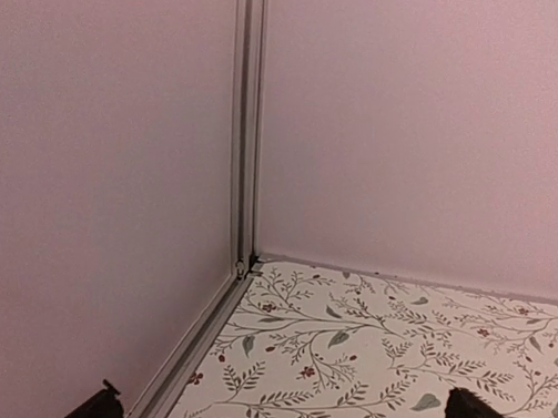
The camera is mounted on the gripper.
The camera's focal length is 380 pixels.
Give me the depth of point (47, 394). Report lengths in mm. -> approx. 201 mm
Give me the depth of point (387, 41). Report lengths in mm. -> approx. 420 mm
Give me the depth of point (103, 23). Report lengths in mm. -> approx. 218 mm
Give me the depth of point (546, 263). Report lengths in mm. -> approx. 450 mm
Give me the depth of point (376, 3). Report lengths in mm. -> approx. 406 mm
